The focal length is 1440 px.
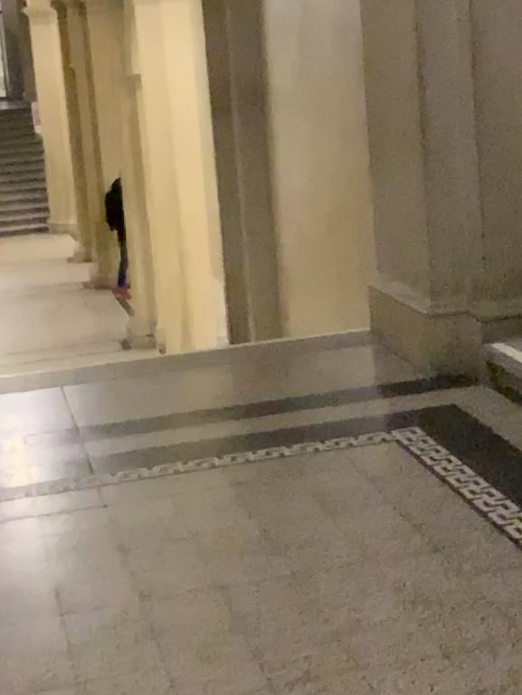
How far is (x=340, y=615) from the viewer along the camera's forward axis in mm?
3549

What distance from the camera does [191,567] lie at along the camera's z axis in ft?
12.8

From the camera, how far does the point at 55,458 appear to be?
4.95 m

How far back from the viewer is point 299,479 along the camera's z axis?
4553mm

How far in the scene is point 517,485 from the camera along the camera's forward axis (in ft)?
14.2
